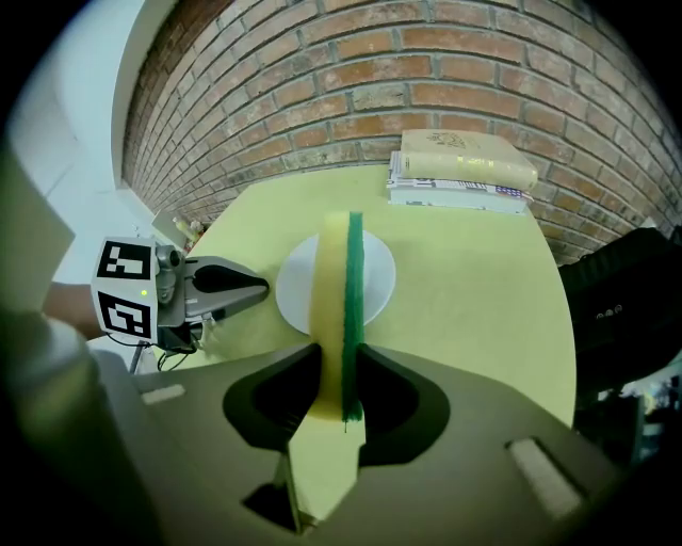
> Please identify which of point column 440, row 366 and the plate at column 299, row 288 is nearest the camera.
point column 440, row 366
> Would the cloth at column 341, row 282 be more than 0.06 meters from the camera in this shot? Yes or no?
yes
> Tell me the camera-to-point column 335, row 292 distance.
0.109 meters
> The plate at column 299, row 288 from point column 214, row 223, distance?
0.443 meters
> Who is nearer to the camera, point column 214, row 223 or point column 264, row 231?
point column 264, row 231
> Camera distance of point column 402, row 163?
0.212 meters
